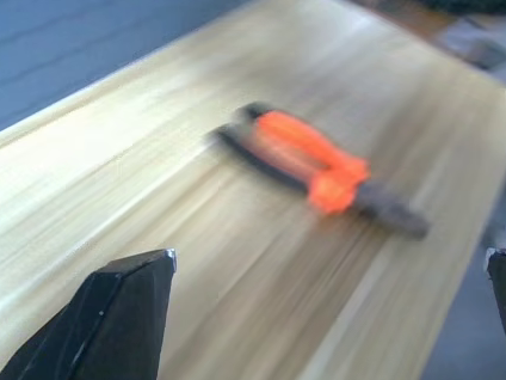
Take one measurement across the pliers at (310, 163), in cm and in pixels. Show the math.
Real size ≈ 15.7 cm
Edges: (239, 118), (423, 237)
Size in pixels = √((423 - 239)² + (237 - 118)²) = 219 px
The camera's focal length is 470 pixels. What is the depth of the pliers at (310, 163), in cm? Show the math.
Distance = focal length · real size / size in pixels = 470 · 15.7 / 219 = 33.7 cm
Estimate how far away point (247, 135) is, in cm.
33.7
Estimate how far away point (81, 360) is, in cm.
6.3
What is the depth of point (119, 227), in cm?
26.9
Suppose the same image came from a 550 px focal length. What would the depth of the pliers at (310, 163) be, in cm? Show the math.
Distance = focal length · real size / size in pixels = 550 · 15.7 / 219 = 39.4 cm
